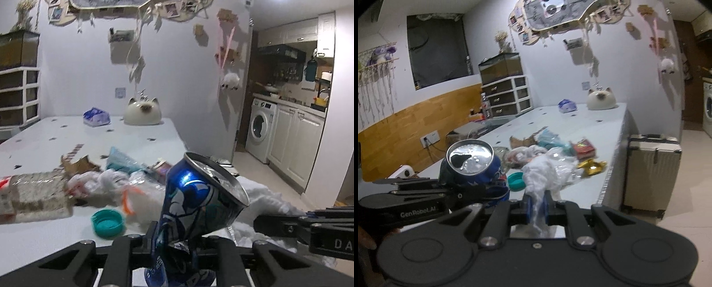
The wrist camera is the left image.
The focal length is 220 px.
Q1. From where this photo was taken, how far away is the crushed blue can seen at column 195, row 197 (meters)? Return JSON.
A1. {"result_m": 0.107}

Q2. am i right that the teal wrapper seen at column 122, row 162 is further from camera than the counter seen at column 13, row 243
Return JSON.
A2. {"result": true}

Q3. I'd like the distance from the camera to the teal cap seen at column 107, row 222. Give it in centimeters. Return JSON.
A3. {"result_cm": 31.6}

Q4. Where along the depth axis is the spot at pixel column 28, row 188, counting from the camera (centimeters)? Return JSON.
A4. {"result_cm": 30.2}

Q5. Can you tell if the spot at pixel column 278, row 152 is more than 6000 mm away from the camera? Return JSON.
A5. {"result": false}

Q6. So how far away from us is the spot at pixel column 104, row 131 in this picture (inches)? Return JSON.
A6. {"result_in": 33.5}

